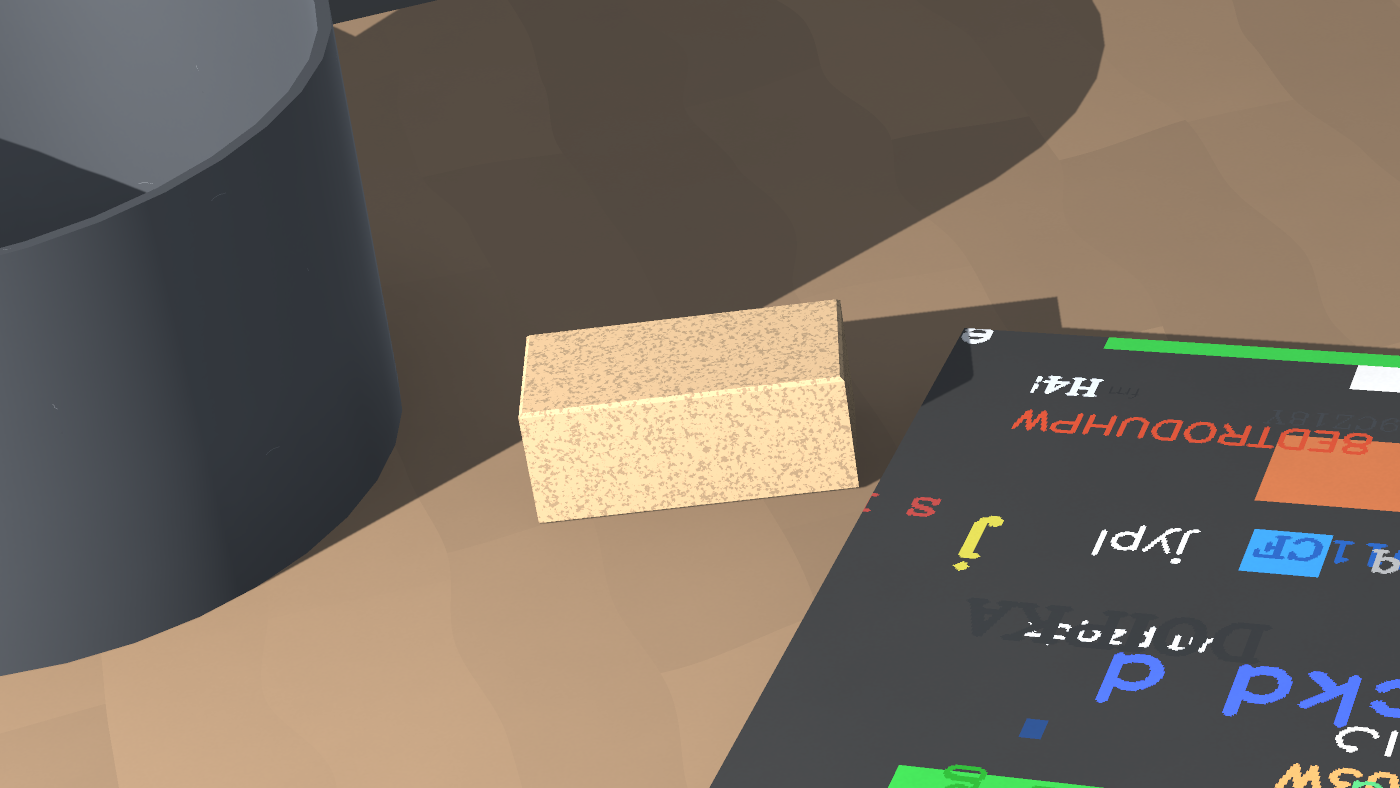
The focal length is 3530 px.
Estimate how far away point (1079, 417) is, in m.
0.728
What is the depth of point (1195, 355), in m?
0.743
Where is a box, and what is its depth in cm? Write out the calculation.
Position in the image: (689, 412)
Endpoints: (521, 431), (852, 393)
Apparent size = √((852 - 521)² + (431 - 393)²) = 333 px
Real size ≈ 6.9 cm
Depth = focal length · real size / apparent size = 3530 · 6.9 / 333 = 73.1 cm
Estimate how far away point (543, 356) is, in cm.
74.9
